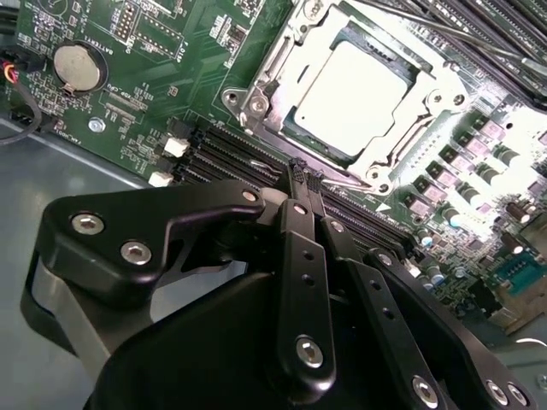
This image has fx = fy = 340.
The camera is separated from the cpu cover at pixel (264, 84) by 0.154 metres.
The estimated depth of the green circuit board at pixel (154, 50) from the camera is 0.152 metres.
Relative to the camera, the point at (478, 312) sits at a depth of 0.223 metres.
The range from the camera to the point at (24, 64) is 0.142 metres.
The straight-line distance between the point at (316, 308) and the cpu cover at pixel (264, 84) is 0.111 metres.
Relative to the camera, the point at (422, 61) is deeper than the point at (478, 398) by 0.077 metres.
